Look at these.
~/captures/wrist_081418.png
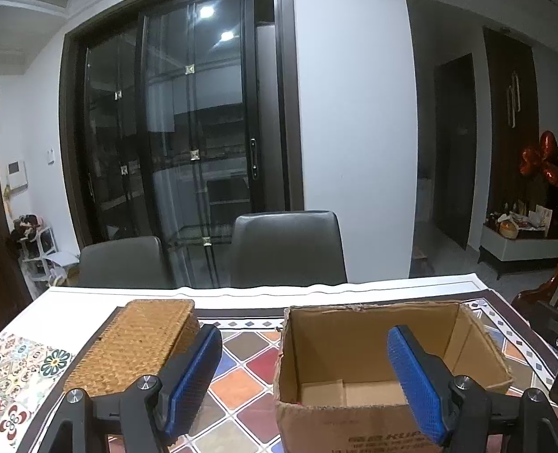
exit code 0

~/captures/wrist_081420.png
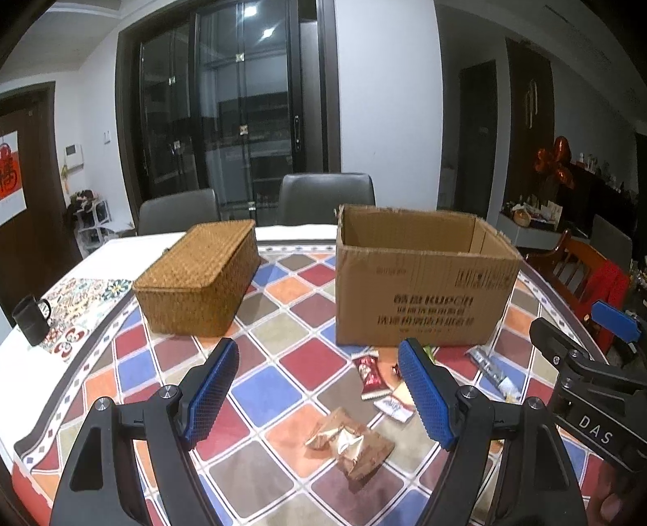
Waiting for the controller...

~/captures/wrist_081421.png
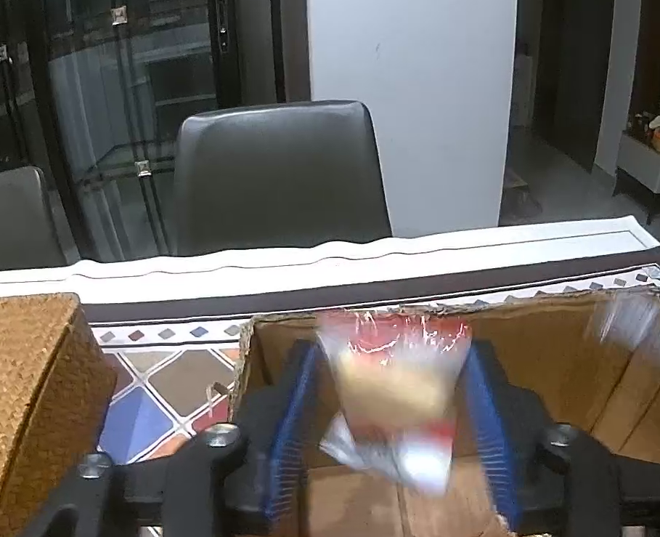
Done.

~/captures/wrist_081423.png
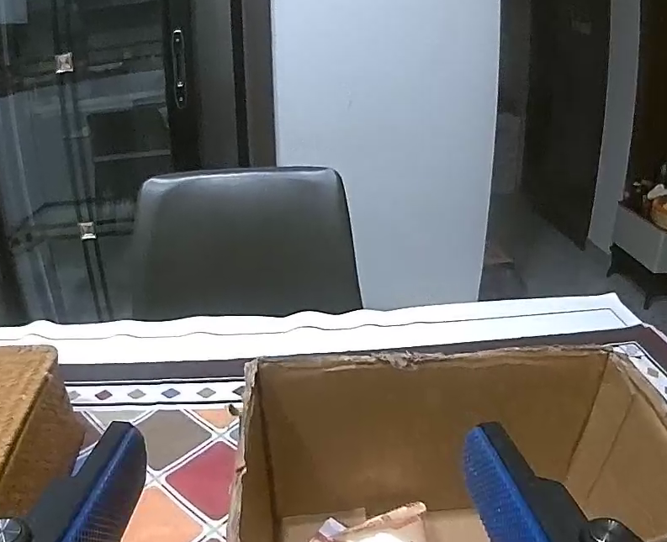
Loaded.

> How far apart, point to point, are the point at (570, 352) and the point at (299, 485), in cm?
~20.2 cm.
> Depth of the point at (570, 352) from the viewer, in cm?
~29.9 cm.
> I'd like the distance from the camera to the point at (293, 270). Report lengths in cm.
~88.5 cm.
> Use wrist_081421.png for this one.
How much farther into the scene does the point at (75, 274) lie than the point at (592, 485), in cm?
~49.9 cm.
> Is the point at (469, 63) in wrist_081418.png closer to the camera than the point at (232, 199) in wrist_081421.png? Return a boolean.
False
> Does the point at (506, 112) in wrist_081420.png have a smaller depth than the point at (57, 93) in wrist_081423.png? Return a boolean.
False
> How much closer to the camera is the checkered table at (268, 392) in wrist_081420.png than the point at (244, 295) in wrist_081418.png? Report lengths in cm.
38.0 cm.
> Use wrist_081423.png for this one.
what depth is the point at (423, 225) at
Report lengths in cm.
~144.3 cm.
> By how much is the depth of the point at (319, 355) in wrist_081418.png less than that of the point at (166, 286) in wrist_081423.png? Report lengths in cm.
52.9 cm.
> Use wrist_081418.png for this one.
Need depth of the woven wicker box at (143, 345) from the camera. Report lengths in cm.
~35.3 cm.
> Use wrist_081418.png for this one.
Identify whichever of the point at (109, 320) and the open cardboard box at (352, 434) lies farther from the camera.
The point at (109, 320).
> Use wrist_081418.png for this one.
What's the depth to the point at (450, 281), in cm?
~61.1 cm.
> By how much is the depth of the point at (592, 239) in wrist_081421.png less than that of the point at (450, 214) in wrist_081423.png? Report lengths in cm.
90.3 cm.
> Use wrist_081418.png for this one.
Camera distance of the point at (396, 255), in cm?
~142.4 cm.
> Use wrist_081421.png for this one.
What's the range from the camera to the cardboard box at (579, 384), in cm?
~24.9 cm.
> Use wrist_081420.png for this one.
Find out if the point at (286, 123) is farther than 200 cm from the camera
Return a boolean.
False
